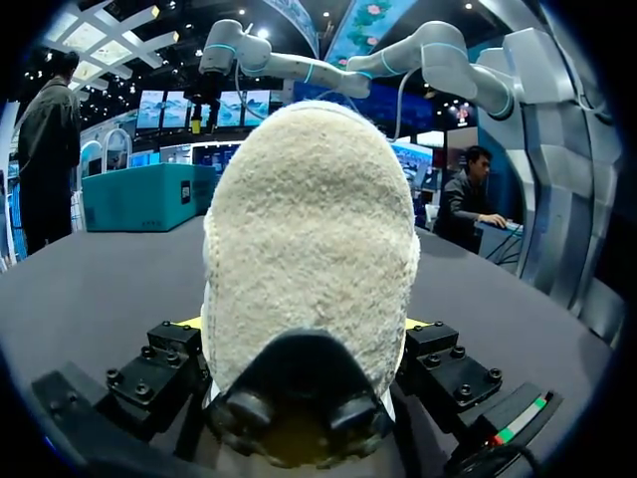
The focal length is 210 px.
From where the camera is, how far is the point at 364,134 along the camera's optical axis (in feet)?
0.185

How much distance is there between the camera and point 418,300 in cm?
18.5

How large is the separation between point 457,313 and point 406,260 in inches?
6.44

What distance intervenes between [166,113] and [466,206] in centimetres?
629.4

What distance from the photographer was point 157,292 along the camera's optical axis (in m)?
0.165

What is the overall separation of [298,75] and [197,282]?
70.9cm

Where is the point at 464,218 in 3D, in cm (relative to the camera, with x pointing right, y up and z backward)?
(92.9, 12.1, -104.0)

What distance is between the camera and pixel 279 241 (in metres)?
0.053

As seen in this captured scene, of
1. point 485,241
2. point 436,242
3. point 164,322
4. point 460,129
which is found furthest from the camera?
point 460,129

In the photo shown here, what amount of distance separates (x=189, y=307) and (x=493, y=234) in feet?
4.084

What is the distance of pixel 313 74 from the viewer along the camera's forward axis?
557 mm

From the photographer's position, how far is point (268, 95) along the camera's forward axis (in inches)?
165.10

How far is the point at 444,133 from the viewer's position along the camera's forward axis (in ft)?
11.955

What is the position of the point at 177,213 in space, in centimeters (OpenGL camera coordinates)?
(-30.0, 5.5, -39.9)

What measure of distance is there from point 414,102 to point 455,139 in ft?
5.442

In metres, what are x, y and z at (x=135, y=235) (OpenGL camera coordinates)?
(-0.360, 0.006, -0.319)

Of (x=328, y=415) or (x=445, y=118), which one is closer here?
(x=328, y=415)

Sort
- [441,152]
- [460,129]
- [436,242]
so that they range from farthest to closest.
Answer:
[441,152] > [460,129] > [436,242]

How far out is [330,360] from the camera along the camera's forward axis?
0.152 feet

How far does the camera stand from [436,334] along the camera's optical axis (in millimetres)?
67

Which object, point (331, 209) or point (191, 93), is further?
point (191, 93)

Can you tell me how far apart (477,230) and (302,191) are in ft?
4.553
